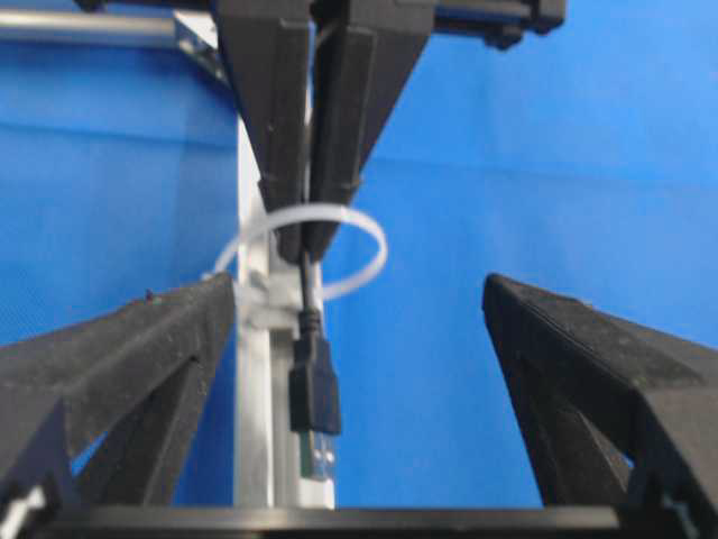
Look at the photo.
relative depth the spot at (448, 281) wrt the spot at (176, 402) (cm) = 16
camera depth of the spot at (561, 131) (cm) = 35
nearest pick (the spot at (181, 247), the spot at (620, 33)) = spot at (181, 247)
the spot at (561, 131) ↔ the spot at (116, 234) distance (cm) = 22
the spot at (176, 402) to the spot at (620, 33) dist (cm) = 37
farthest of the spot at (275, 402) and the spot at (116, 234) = spot at (116, 234)
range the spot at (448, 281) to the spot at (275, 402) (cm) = 10
